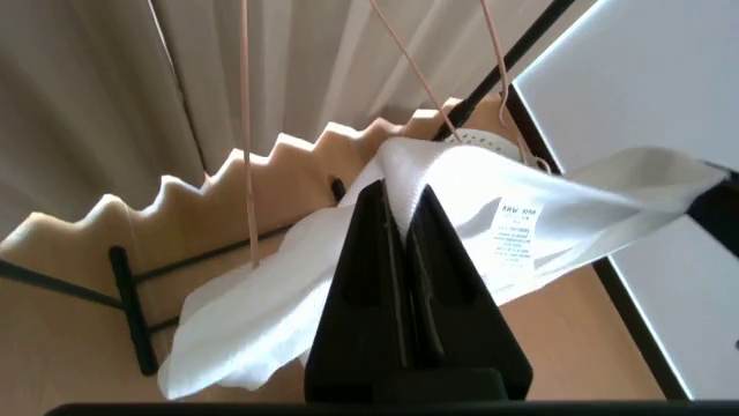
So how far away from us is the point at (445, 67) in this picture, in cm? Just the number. 132.6
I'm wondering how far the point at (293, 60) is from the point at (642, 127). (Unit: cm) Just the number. 123.5
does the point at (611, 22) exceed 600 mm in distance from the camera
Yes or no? yes
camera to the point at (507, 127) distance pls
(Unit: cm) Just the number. 179.2
